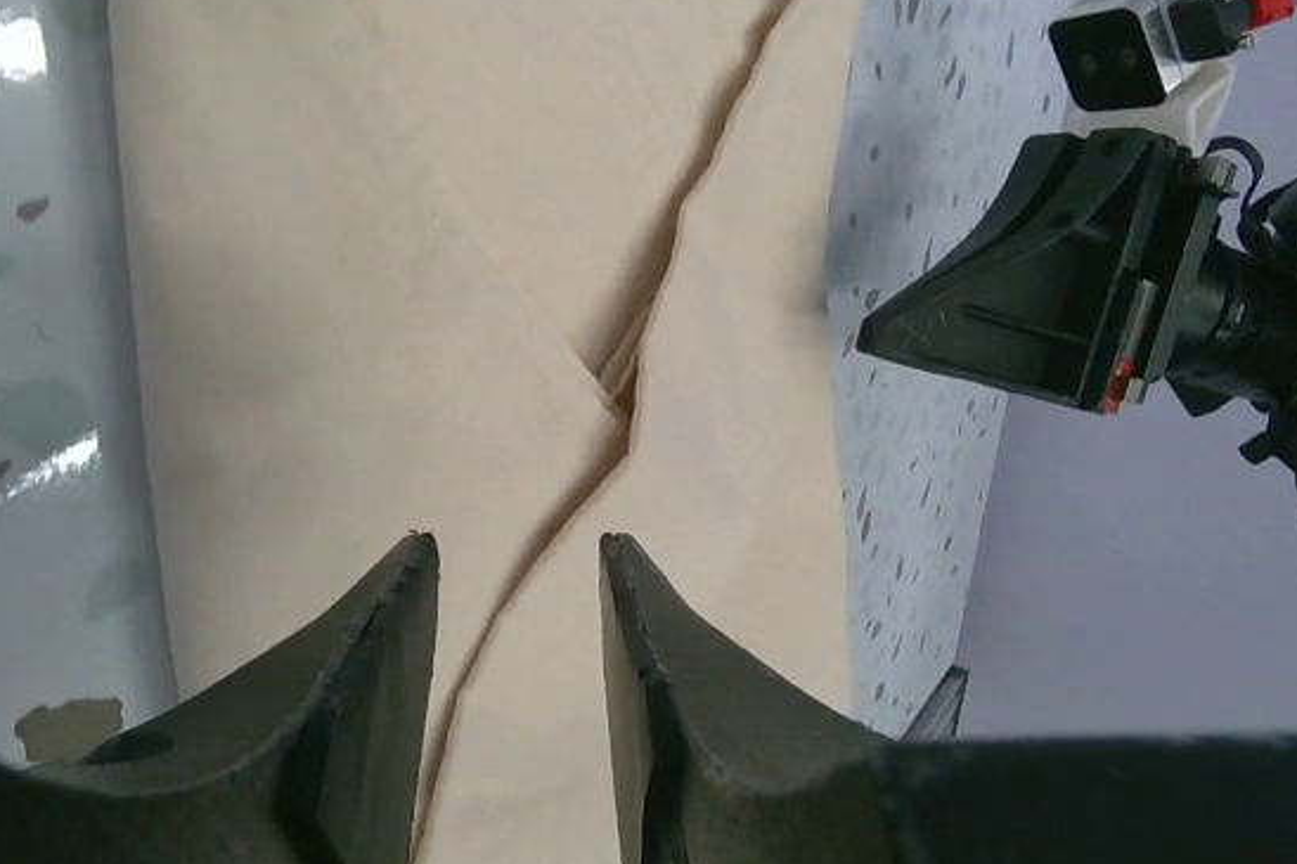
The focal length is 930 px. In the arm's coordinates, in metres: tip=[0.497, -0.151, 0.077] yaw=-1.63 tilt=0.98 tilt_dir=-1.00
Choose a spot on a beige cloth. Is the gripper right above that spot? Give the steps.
Beige cloth: at (457, 74)
Spot straight below the gripper: (291, 448)
Offset right in the image ≈ 0.048 m
Offset up in the image ≈ 0.072 m
Image right, in the arm's axes = (cos(yaw), sin(yaw)) = (cos(-1.63), sin(-1.63)) = (-0.059, -0.998)
Image up, in the arm's axes = (-sin(yaw), cos(yaw)) = (0.998, -0.059)
Move = offset right · image right + offset up · image up = 0.048 · (-0.059, -0.998) + 0.072 · (0.998, -0.059) = (0.069, -0.052) m
Goal = tip + move = (0.497, -0.151) + (0.069, -0.052) = (0.566, -0.203) m
Distance to move = √(0.069² + (-0.052)²) = 0.086 m
Lined up (within 0.02 m)? 0.086 ≥ 0.02, so no
